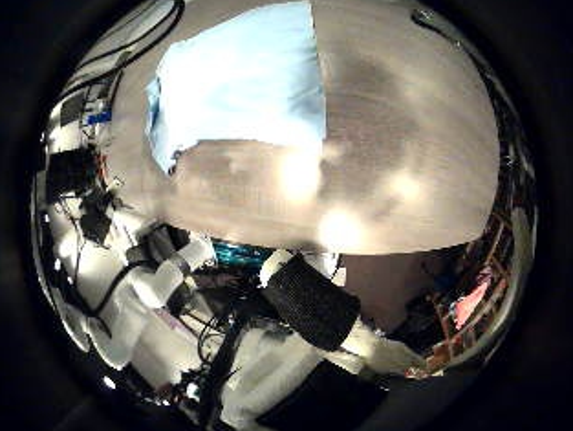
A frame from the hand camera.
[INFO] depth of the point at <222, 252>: 51.4 cm.
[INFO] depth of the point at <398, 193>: 21.9 cm.
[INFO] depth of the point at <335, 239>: 28.7 cm.
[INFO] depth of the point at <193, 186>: 31.9 cm.
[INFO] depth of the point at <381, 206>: 23.7 cm.
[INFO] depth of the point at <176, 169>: 31.4 cm.
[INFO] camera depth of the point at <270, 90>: 19.7 cm.
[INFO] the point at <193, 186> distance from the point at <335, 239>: 38.1 cm.
